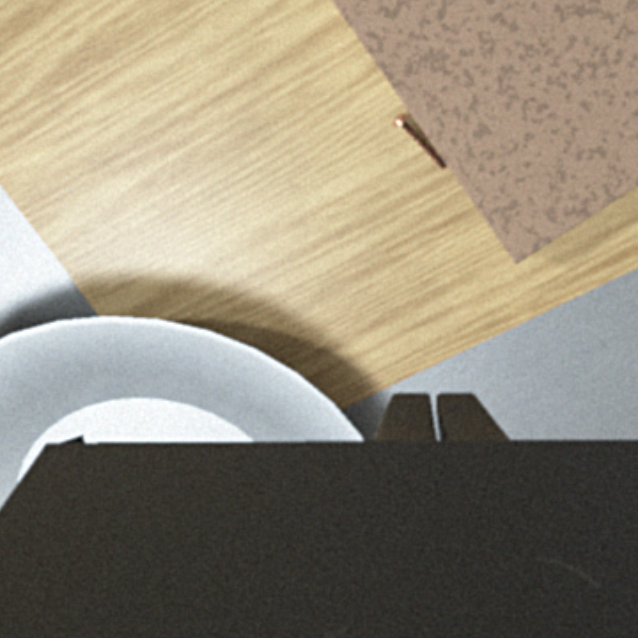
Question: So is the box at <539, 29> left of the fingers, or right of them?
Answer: right

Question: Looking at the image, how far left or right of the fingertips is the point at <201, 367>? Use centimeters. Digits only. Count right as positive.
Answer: -8.4

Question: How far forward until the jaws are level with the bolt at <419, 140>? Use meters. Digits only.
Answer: 0.198

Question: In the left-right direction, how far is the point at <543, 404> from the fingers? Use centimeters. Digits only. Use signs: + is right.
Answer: 6.6

